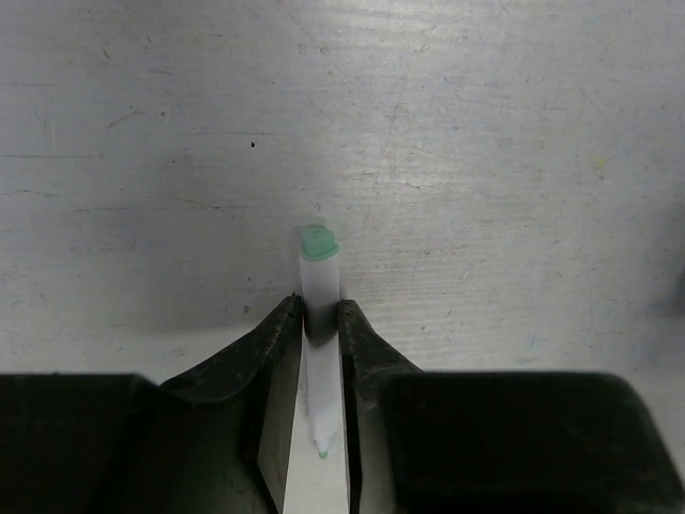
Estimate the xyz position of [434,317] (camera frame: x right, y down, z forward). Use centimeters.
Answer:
(3.9, 2.2, 16.6)

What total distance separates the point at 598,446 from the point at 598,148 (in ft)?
0.456

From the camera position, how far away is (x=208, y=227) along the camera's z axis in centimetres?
13.3

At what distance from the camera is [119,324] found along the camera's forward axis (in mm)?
146

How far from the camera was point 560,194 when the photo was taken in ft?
0.479

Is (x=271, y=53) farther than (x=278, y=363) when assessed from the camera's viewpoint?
Yes

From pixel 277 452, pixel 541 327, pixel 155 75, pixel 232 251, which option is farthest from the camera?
pixel 541 327

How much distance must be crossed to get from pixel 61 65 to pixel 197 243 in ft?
0.193

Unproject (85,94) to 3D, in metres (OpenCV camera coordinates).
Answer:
(-0.066, -0.044, 0.110)

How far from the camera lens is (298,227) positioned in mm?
138

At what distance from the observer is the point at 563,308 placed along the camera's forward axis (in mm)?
174

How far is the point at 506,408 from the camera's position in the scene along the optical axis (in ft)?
0.106

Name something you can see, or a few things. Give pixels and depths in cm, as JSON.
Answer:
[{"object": "white pen barrel", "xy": [318, 281], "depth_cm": 14.2}]

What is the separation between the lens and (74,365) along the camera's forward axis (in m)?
0.152

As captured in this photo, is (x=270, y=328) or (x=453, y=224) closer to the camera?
(x=270, y=328)

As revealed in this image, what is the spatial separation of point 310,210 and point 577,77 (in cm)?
9.1

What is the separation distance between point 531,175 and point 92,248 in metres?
0.145

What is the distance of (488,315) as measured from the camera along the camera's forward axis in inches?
6.67
